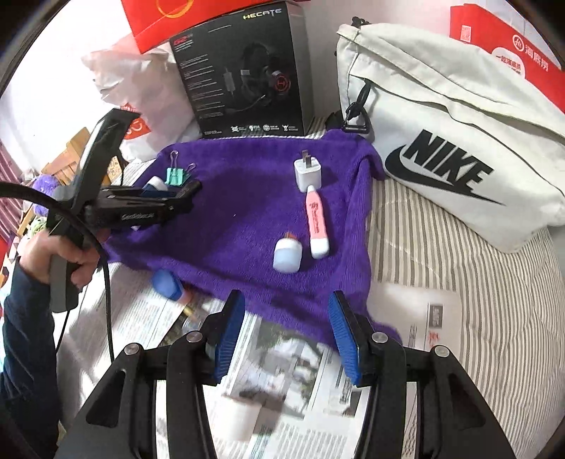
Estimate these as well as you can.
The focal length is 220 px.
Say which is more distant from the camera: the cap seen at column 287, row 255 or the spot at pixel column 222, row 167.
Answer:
the spot at pixel column 222, row 167
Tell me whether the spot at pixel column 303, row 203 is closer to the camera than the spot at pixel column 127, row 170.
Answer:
yes
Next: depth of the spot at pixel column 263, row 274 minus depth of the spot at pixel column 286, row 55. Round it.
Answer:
-3 centimeters
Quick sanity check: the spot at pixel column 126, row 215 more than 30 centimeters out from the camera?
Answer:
no
